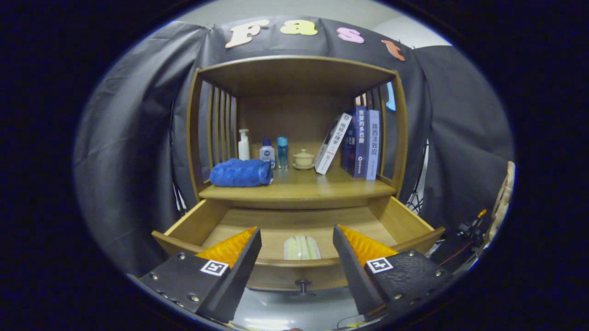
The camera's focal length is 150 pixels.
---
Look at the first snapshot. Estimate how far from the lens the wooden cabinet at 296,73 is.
366 millimetres.
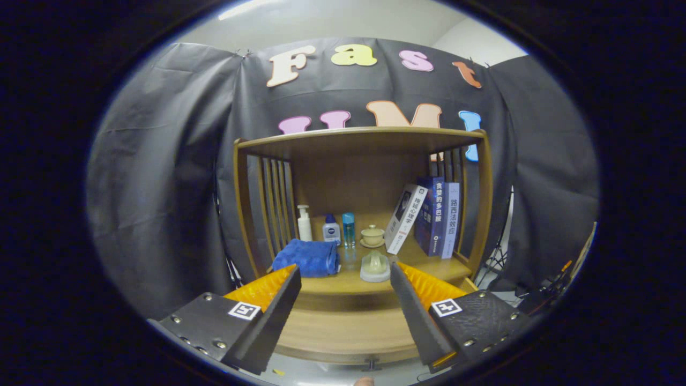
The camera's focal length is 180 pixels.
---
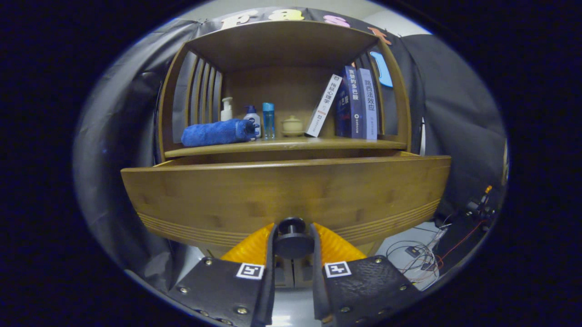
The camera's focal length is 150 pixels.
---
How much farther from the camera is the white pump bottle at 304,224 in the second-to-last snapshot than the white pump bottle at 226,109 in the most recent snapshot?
142 millimetres.
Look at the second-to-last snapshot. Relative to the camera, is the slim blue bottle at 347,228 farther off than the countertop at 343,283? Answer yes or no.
Yes.
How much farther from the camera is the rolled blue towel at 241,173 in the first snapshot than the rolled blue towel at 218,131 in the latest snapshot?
98 millimetres.
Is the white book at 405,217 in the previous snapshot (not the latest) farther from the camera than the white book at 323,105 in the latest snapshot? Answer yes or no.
Yes.
